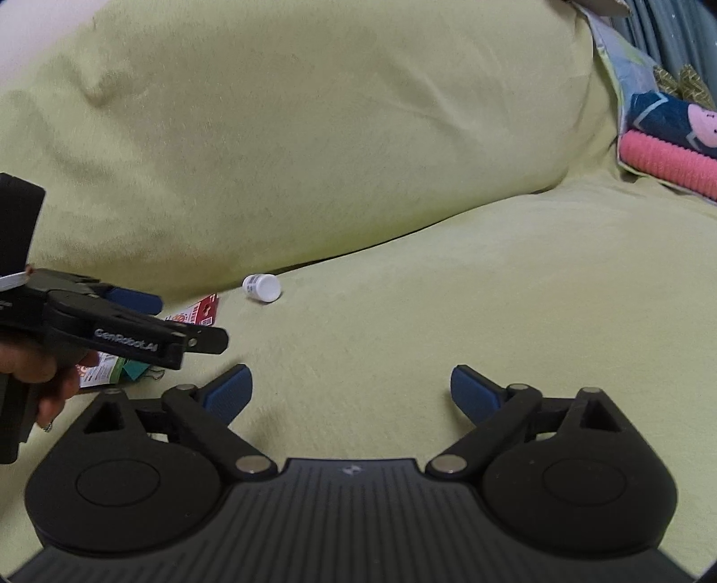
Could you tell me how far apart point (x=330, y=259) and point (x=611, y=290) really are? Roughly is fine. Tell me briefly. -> Somewhere around 0.31 metres.
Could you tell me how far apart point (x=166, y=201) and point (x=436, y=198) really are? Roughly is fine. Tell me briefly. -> Somewhere around 0.33 metres.
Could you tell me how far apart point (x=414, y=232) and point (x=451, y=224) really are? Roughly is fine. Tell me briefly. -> Somewhere around 0.05 metres.
